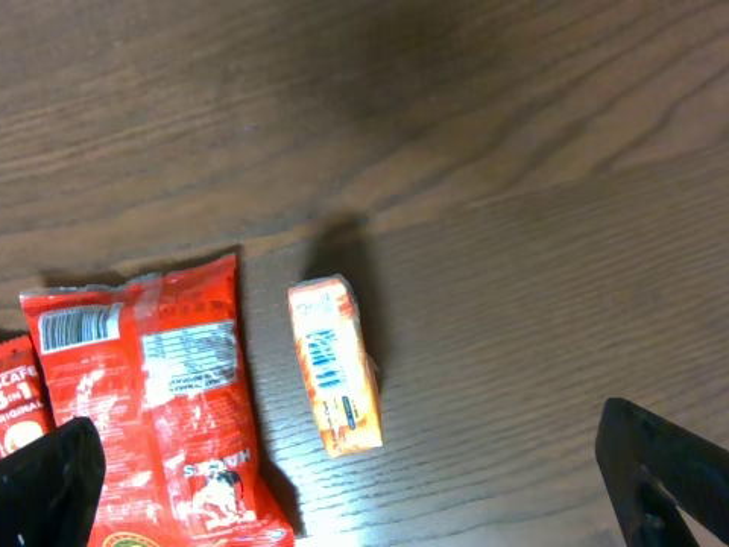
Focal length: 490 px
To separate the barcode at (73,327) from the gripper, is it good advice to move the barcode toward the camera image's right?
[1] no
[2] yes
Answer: [1]
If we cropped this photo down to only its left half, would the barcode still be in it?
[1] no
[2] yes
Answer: [2]
